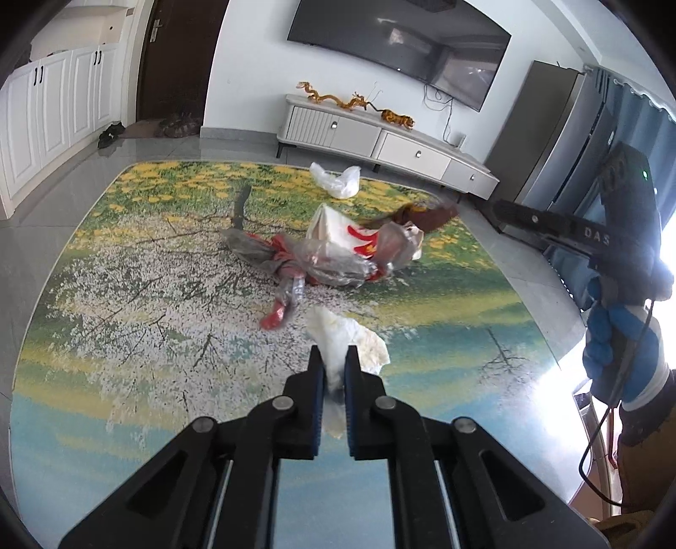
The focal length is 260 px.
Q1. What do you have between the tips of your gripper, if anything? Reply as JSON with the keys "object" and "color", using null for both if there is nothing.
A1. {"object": "crumpled tissue", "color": "white"}

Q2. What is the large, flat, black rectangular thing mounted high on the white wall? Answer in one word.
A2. Television

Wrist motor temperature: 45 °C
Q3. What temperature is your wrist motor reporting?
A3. My wrist motor is reporting 45 °C.

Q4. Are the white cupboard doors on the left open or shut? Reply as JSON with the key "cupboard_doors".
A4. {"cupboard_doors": "shut"}

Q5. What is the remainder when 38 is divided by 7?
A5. The remainder when 38 is divided by 7 is 3.

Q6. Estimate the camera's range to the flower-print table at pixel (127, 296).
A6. 0.157 m

